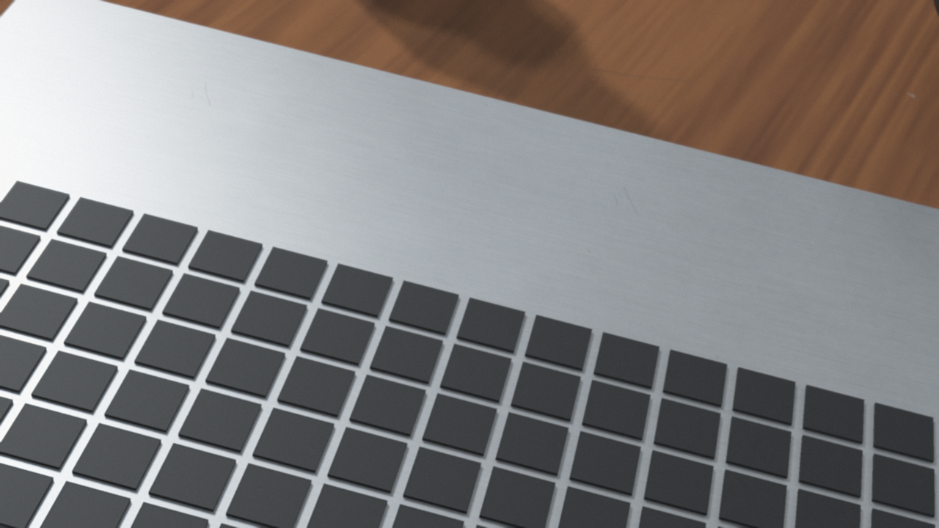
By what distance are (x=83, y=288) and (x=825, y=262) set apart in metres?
0.216

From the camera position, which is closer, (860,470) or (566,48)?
(860,470)

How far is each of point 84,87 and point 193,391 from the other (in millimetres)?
131

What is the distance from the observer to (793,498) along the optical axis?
37.7 centimetres

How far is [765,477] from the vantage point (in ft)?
1.248

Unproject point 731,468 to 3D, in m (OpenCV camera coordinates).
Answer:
(0.067, 0.052, 0.381)

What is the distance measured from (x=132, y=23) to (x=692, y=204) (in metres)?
0.192

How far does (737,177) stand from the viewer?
1.550ft

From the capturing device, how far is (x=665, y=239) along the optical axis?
44.5 centimetres

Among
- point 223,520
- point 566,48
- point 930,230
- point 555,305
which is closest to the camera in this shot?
point 223,520

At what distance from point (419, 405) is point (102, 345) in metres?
0.082

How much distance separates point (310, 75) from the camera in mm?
481

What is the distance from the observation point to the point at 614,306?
420mm

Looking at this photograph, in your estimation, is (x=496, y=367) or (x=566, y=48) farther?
(x=566, y=48)

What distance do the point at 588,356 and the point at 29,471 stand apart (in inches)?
5.82

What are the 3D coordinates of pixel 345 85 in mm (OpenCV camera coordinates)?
(-40, -57, 480)

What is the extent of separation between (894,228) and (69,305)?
0.818 feet

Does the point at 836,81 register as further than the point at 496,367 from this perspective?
Yes

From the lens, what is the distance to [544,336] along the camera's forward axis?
406 millimetres

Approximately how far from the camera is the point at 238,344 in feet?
1.273

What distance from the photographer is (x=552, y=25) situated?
0.545m

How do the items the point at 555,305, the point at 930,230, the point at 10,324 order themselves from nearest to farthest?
the point at 10,324 → the point at 555,305 → the point at 930,230

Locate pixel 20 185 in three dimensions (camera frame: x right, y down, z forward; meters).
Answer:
(-0.127, -0.022, 0.421)
